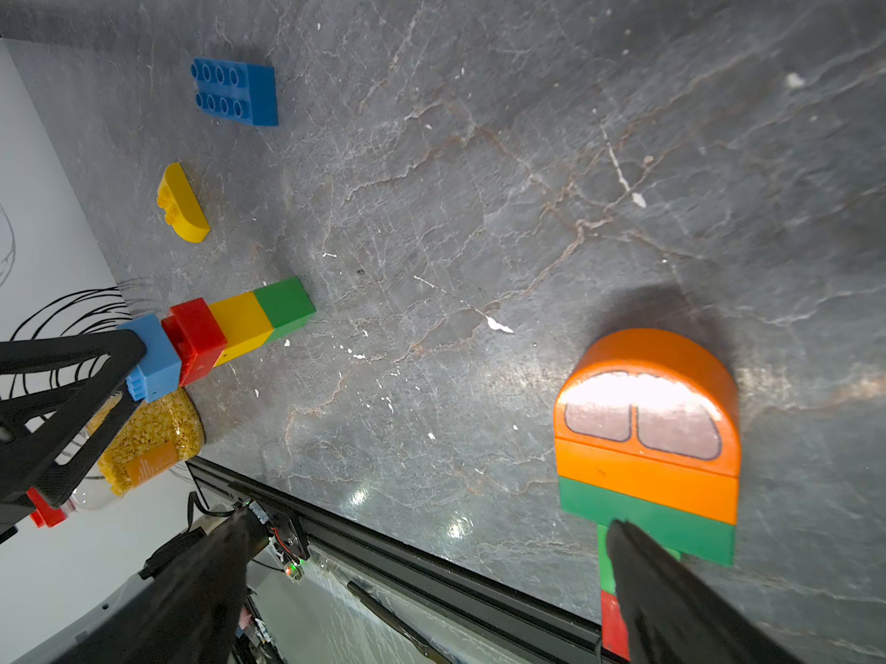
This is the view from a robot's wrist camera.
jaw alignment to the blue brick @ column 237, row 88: left 4.8 inches, then up 4.4 inches
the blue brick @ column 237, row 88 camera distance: 9.3 inches
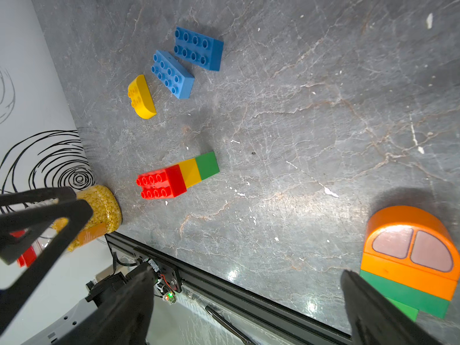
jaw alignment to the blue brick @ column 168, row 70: left 4.4 inches, then up 3.4 inches
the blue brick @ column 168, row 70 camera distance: 10.5 inches
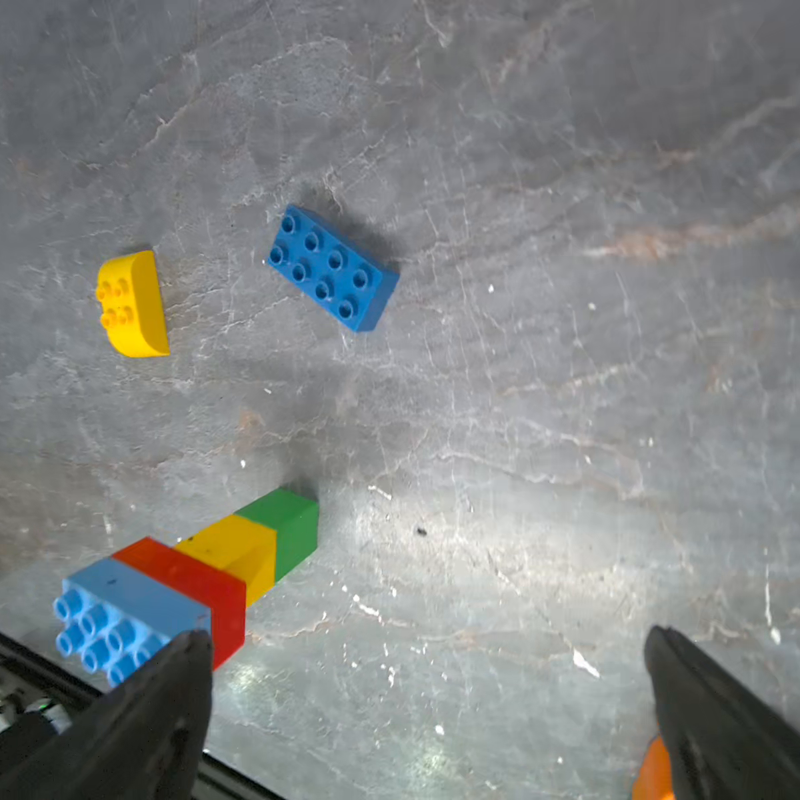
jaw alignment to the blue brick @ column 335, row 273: left 2.0 inches, then up 1.6 inches
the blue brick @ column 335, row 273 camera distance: 8.9 inches
